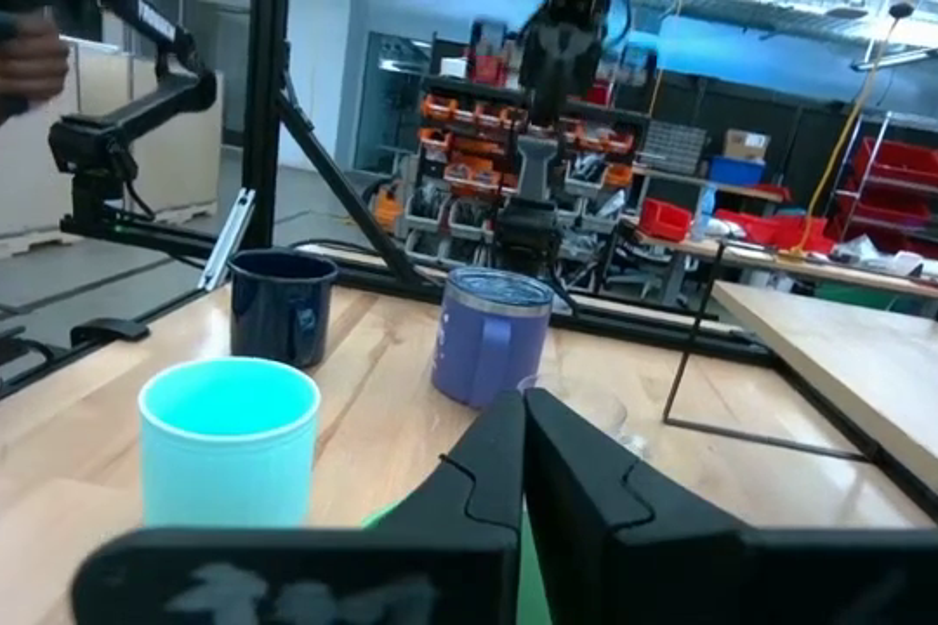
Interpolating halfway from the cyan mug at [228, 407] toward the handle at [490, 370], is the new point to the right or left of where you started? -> Right.
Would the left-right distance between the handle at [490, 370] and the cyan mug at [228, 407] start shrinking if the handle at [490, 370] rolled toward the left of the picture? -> Yes.
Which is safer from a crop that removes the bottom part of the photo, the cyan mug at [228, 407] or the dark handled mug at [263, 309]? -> The dark handled mug.
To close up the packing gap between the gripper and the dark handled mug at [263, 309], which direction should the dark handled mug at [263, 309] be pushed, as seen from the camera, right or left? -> Right.
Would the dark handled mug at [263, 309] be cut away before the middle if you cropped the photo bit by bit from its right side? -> No.
